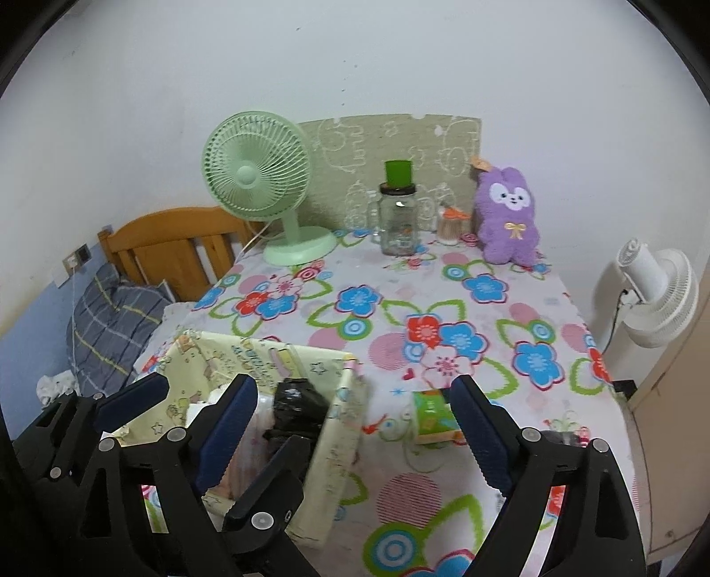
- Is the point at column 533, row 443 or the point at column 310, row 278 the nearer one?
- the point at column 533, row 443
- Work out how far the point at column 396, row 517 is from the camera's viewpoint.
- 18.5 cm
- i need the depth for the point at column 532, row 412
- 24.2 cm
- More than 30 cm between the camera and the point at column 297, row 103? Write 1 for yes and 0 for no.
- 1
